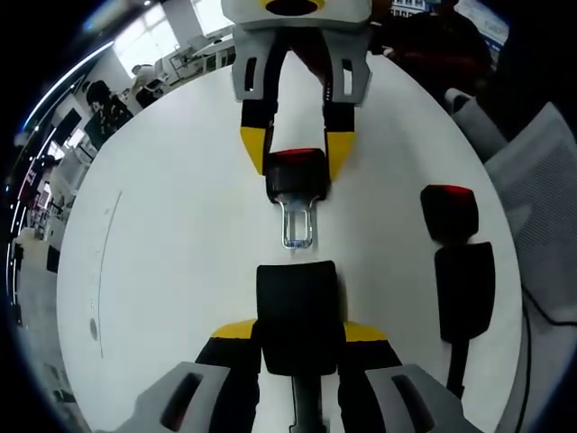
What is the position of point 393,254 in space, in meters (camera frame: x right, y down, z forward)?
(0.073, 0.019, 0.134)

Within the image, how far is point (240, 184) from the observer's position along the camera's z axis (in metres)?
0.177

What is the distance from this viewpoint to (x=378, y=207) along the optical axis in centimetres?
14.9

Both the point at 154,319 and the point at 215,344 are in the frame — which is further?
the point at 154,319

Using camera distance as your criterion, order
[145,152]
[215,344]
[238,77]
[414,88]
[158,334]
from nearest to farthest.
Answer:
[215,344]
[238,77]
[158,334]
[414,88]
[145,152]

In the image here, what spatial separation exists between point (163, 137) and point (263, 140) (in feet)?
0.889

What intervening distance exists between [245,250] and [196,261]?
5.0cm

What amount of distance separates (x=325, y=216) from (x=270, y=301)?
8.1cm

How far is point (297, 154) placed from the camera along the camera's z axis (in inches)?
5.79

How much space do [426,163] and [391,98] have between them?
0.439 ft

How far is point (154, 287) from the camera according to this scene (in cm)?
15.0

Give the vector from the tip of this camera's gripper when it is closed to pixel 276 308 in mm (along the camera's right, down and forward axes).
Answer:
(-17, -13, -13)

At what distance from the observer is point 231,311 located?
0.134 metres

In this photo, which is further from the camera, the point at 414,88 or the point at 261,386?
the point at 414,88

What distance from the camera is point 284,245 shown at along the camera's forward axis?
5.83 inches

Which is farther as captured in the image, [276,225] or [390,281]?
[276,225]

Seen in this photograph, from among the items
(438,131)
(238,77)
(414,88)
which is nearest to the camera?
(238,77)

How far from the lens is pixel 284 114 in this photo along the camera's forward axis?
0.213m

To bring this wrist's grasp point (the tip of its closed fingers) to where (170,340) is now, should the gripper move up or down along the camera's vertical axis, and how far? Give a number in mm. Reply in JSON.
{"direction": "down", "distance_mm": 46}

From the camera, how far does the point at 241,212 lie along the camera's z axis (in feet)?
0.542

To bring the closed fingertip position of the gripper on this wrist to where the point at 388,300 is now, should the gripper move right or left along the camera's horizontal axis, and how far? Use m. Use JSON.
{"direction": "right", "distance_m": 0.061}

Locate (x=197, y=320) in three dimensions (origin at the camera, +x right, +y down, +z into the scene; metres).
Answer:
(-0.087, 0.078, 0.134)

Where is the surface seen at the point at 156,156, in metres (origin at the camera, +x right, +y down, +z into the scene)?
(-0.236, -0.121, 0.234)

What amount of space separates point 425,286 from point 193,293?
0.634ft

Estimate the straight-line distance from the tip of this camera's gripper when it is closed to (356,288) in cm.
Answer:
4.4

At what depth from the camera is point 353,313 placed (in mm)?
123

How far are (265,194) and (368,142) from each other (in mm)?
120
